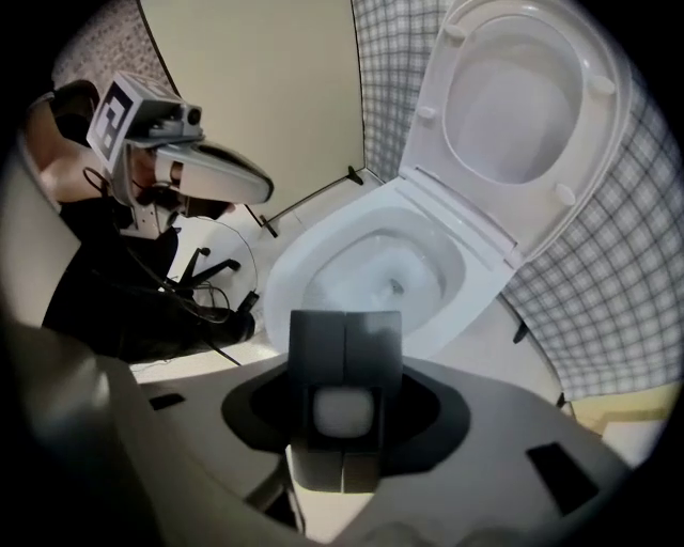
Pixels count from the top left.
1. Next: the spot at pixel (428, 353) or the spot at pixel (295, 220), which is closer to the camera?
The spot at pixel (428, 353)
2. In the actual world, the spot at pixel (425, 214) is how far from the spot at pixel (428, 353), in cm?
29.2 centimetres
3. Which one is less deep in the scene, the spot at pixel (296, 258) or the spot at pixel (393, 218)?
The spot at pixel (296, 258)
4. At what distance from the camera does the spot at pixel (453, 265) appear, in cm?
30.7 centimetres
